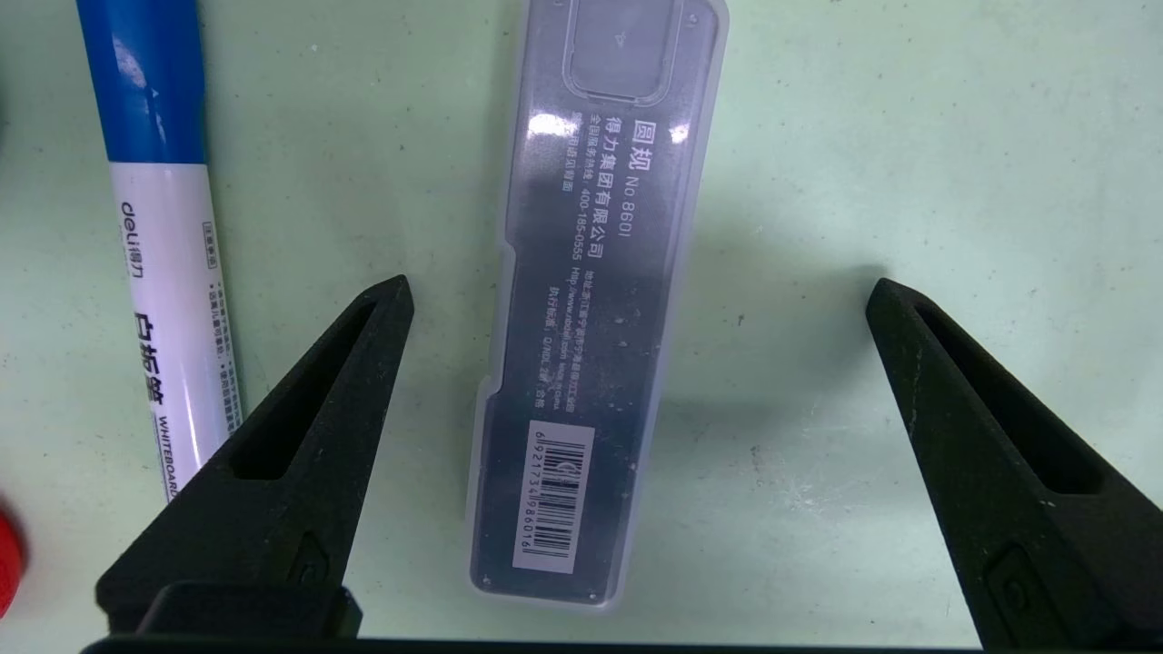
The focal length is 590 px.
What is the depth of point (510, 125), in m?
0.114
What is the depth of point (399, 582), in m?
0.140
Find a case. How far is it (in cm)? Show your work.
Position in the image: (590, 363)
Edges: (500, 286), (672, 307)
Apparent span = √((672 − 500)² + (307 − 286)²) = 173 px
Real span ≈ 3.2 cm
Depth = focal length × real span / apparent span = 590 × 3.2 / 173 = 10.9 cm
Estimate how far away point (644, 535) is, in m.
0.134
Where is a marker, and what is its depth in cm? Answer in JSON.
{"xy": [167, 272], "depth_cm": 10.8}
